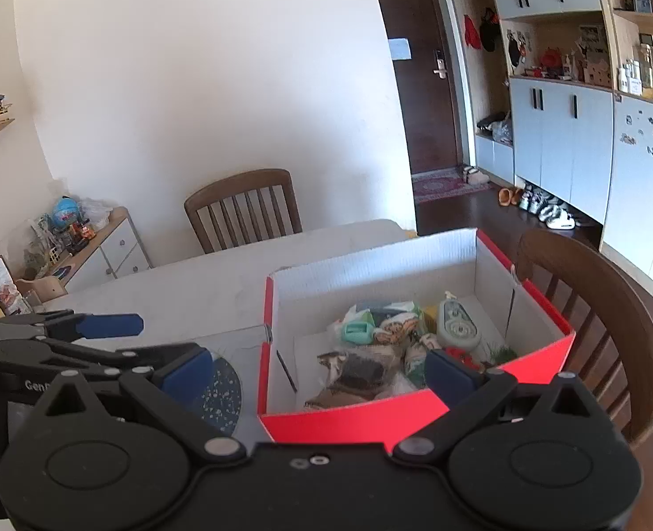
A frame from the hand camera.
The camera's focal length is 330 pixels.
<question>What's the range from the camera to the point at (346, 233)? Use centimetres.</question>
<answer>69.2cm</answer>
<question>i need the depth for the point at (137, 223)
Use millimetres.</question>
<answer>1332mm</answer>
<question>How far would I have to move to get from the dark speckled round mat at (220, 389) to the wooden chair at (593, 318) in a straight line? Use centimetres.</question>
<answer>58.6cm</answer>
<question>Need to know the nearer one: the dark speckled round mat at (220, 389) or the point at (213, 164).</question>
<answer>the dark speckled round mat at (220, 389)</answer>
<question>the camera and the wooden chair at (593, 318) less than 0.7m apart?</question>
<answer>yep</answer>
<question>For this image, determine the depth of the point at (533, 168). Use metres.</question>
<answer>2.003m</answer>
